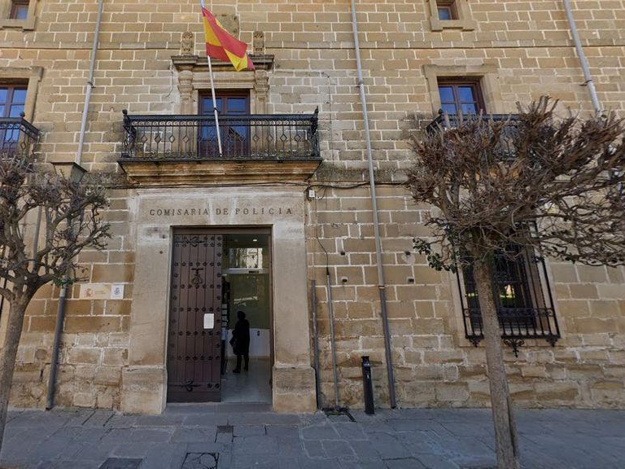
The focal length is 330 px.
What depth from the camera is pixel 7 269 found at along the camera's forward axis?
3463mm

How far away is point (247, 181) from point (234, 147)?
70cm

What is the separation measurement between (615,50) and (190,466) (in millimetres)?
10594

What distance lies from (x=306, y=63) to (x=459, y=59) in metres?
3.21

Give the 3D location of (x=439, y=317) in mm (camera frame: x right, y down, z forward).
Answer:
(2188, 1436, 5704)

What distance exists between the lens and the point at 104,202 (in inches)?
178

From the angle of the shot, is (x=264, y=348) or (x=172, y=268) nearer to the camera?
(x=172, y=268)

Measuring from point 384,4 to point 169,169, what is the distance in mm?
5777

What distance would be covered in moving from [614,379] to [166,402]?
7.43m

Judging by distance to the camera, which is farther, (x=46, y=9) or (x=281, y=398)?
(x=46, y=9)

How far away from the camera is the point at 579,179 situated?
3.29 meters

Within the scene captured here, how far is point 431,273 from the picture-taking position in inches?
230

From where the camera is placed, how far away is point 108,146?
6367 mm

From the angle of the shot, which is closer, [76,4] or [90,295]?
[90,295]

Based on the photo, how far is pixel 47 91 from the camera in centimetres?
659

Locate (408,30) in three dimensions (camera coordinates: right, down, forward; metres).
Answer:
(2.07, -4.35, 7.07)

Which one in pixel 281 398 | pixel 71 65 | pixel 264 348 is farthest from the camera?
pixel 264 348

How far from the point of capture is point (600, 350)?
5.60 m

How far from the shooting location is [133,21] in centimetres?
706

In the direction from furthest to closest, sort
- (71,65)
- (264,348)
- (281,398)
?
(264,348) → (71,65) → (281,398)

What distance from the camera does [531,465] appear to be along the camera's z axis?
360 cm

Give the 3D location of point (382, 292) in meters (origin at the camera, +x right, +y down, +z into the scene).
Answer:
(1.21, 1.01, 5.74)

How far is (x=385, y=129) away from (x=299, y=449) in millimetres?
5513
